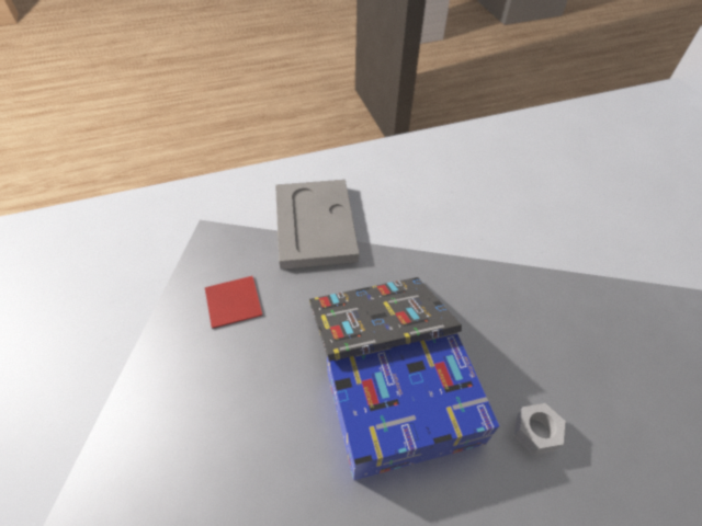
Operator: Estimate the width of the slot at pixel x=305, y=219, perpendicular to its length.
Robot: Around 3.1 centimeters.
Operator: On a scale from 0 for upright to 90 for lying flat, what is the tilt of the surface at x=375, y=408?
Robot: Around 90°.
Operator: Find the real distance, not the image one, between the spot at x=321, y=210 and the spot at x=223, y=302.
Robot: Around 17.2 centimeters.
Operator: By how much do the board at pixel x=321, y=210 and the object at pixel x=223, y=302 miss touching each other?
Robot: Around 3.3 centimeters.
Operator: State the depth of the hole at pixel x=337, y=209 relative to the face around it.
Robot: Around 0.3 centimeters.
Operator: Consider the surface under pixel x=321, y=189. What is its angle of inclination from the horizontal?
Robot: Around 0°.
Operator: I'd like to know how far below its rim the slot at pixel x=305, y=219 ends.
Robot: Around 0.4 centimeters.
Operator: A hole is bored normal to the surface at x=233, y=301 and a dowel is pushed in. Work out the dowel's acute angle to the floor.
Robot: Around 90°.
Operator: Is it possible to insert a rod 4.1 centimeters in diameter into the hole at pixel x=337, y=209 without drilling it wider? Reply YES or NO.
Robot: NO.
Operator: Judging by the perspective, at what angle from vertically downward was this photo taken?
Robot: Around 38°.
